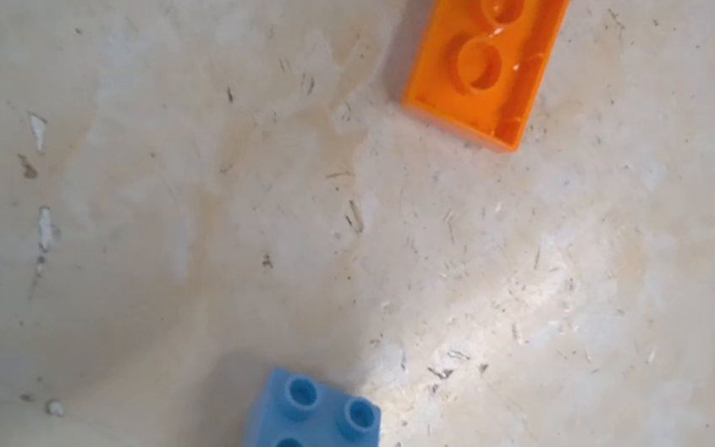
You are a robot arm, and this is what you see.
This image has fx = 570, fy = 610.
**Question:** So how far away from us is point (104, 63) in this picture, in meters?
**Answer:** It's 0.139 m away.

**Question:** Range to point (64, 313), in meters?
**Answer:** Looks like 0.140 m.

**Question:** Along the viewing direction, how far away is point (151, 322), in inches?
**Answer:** Roughly 5.7 in.

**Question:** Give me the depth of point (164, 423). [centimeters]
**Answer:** Looks like 14.6 cm.

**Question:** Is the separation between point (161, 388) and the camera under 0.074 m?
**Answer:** No

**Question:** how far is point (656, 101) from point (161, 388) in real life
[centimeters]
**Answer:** Estimated: 15.9 cm.

